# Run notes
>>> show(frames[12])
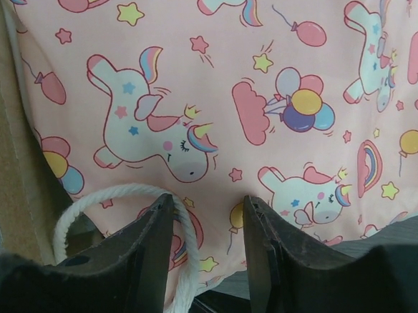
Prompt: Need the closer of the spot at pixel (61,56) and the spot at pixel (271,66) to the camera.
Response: The spot at pixel (61,56)

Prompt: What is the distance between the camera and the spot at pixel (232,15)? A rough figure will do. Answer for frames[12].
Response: 6 inches

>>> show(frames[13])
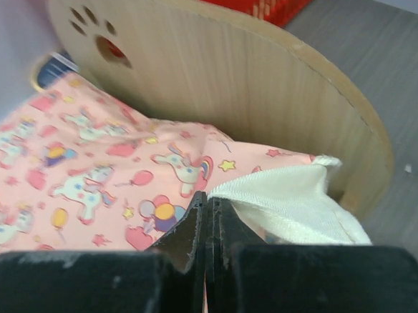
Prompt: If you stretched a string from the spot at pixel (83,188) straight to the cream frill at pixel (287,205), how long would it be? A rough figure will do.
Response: 7 inches

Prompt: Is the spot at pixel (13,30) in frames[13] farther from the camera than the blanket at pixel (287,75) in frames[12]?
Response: Yep

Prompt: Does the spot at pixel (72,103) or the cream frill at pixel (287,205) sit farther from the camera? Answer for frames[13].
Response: The spot at pixel (72,103)

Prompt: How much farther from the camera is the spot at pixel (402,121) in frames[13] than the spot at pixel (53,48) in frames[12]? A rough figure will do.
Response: 12 inches

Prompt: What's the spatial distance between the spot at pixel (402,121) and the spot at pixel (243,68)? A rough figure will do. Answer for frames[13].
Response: 13 inches

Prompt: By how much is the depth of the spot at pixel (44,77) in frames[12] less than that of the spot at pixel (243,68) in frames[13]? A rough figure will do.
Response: 4 inches

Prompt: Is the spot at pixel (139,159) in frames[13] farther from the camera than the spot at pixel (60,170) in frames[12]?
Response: Yep

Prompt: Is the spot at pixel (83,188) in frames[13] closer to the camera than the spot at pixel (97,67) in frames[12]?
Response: Nope

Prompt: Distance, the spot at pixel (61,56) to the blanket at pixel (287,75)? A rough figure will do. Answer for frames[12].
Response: 4 inches

